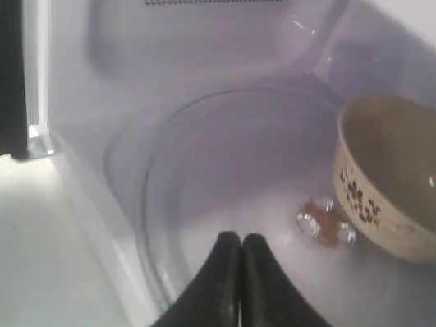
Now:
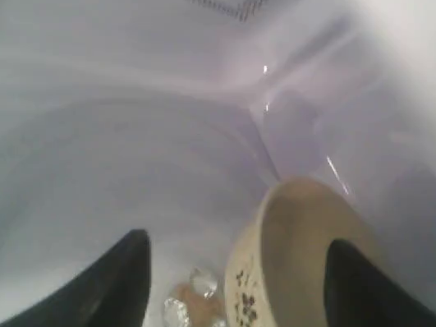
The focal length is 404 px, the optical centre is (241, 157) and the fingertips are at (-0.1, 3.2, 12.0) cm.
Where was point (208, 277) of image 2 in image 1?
[325, 197]
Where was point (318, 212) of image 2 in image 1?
[394, 120]
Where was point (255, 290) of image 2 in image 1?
[354, 175]
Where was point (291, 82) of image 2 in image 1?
[337, 35]
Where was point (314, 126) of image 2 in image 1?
[373, 60]
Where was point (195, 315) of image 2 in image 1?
[323, 221]
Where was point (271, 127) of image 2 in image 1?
[338, 78]
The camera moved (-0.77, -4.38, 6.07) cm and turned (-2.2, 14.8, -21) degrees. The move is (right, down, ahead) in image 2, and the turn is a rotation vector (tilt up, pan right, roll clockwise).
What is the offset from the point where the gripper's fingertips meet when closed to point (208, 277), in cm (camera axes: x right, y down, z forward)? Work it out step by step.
Same point in image 1: (325, 197)
Lens distortion: small
Without the rotation = (325, 197) rotated by (2.2, -14.8, 21) degrees = (205, 189)
Parallax in y = 189 − 277 = -88 px
Pixels from centre = 189 − 157 = 32 px
Depth = (focal length × move down − pixels from centre × move ahead) ÷ parallax = (404 × (-4.38) − 32 × 6.07) ÷ (-88) = (-1769.52 − 194.24) ÷ (-88) = -1963.76 ÷ (-88) = 22.3 cm
Right of the camera = (x − centre x) × depth ÷ focal length = (208 − 241) × 22.3 ÷ 404 = -1.8 cm
Down from the camera = (y − centre y) × depth ÷ focal length = (277 − 157) × 22.3 ÷ 404 = 6.6 cm
From the fingertips = (right, down, depth) − fingertips = (-1.8, 6.6, 22.3) − (-0.1, 3.2, 12.0) = (-1.7, 3.4, 10.3) cm
Would closing now pinch that exact spot? no
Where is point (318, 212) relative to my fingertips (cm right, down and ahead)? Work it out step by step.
Same point in image 1: (394, 120)
Lens distortion: small
Without the rotation = (394, 120) rotated by (2.2, -14.8, 21) degrees = (291, 143)
Parallax in y = 143 − 212 = -69 px
Pixels from centre = 143 − 157 = -14 px
Depth = (focal length × move down − pixels from centre × move ahead) ÷ parallax = (404 × (-4.38) − (-14) × 6.07) ÷ (-69) = (-1769.52 − (-84.98)) ÷ (-69) = -1684.54 ÷ (-69) = 24.4 cm
Right of the camera = (x − centre x) × depth ÷ focal length = (318 − 241) × 24.4 ÷ 404 = 4.7 cm
Down from the camera = (y − centre y) × depth ÷ focal length = (212 − 157) × 24.4 ÷ 404 = 3.3 cm
From the fingertips = (right, down, depth) − fingertips = (4.7, 3.3, 24.4) − (-0.1, 3.2, 12.0) = (4.8, 0.1, 12.4) cm
Would closing now pinch that exact spot? no
